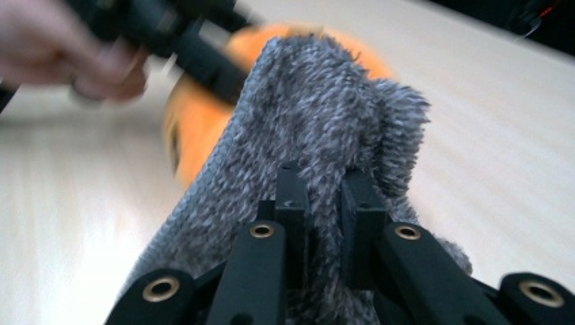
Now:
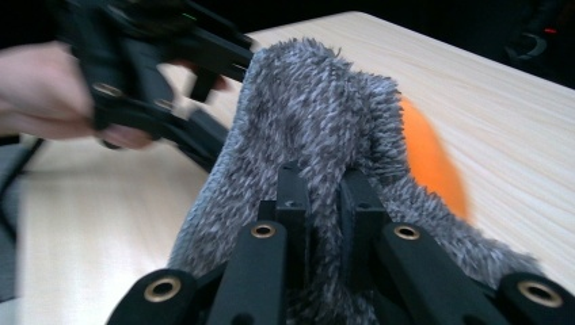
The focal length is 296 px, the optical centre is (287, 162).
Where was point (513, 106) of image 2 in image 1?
[509, 74]
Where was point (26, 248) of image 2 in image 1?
out of view
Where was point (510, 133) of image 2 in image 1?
[505, 99]
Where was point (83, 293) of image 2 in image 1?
[57, 247]
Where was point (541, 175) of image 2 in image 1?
[534, 140]
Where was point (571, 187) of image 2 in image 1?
[563, 152]
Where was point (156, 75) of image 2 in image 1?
moved
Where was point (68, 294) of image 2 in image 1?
[41, 248]
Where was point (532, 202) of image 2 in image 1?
[524, 165]
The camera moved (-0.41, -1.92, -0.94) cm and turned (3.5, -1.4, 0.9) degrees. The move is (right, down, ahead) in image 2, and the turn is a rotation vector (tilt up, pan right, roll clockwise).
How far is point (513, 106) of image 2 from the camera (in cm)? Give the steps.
Match in image 1: (509, 74)
Lens distortion: small
Corrected for the turn = (509, 74) rotated by (-3.5, 1.4, -0.9) degrees = (515, 88)
Parallax in y = 88 - 106 = -18 px
Pixels from centre = 88 - 162 = -74 px
Depth = (focal length × move down - pixels from centre × move ahead) / parallax = (296 × (-1.92) - (-74) × (-0.94)) / (-18) = (-568.32 - 69.56) / (-18) = -637.88 / (-18) = 35.4 cm
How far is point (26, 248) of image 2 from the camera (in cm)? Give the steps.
Match in image 1: out of view, so can't triangulate
Depth ≈ 21.7 cm
